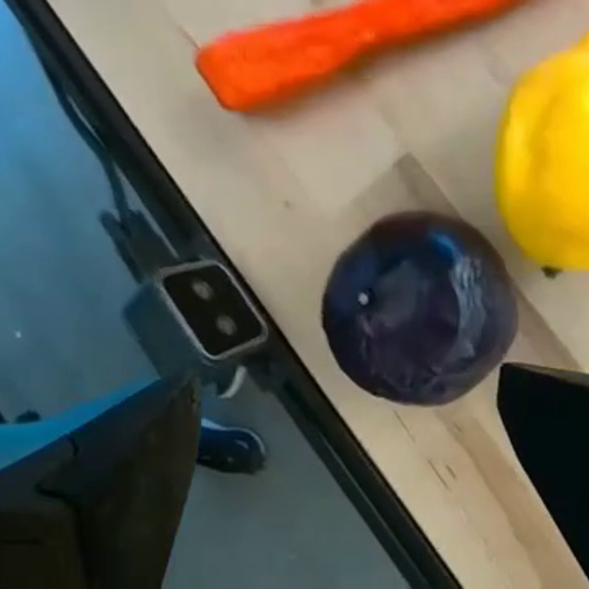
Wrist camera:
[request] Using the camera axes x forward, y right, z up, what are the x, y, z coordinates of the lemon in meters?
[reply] (0.147, 0.077, 0.041)
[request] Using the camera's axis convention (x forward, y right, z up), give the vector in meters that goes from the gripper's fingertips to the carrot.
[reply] (0.087, 0.000, 0.110)
